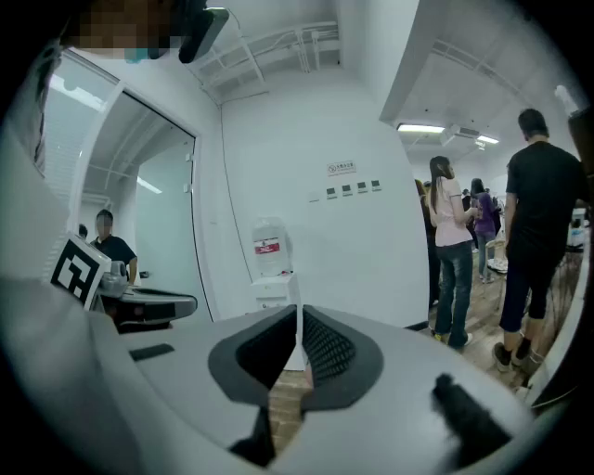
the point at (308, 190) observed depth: 1199 millimeters.
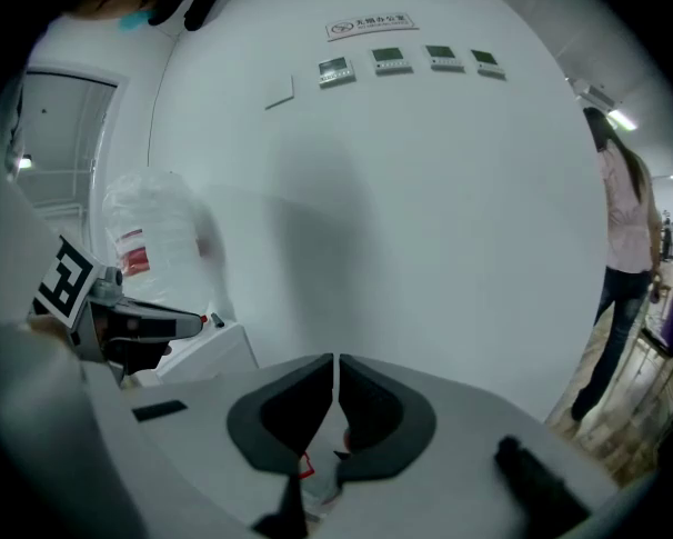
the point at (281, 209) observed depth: 376 millimeters.
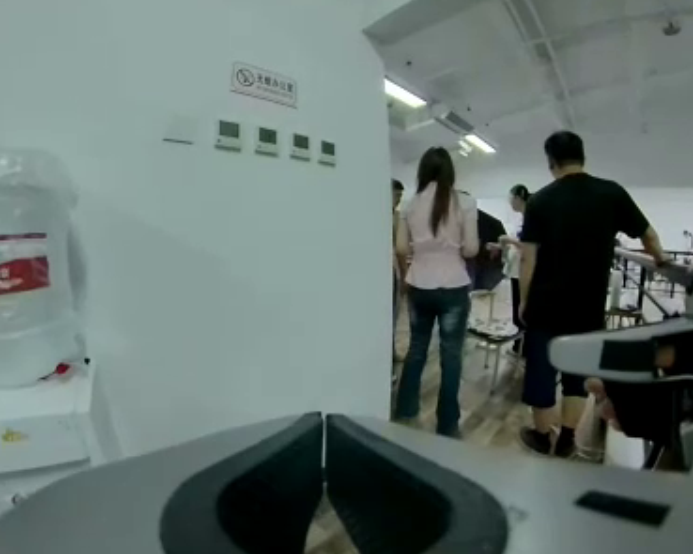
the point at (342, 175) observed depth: 1134 millimeters.
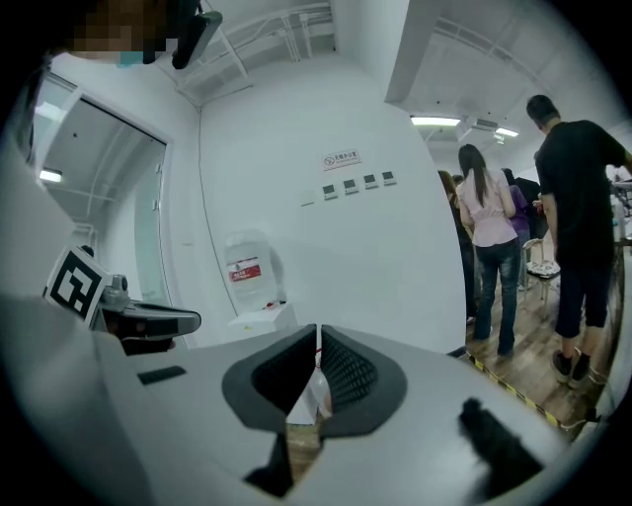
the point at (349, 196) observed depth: 904 millimeters.
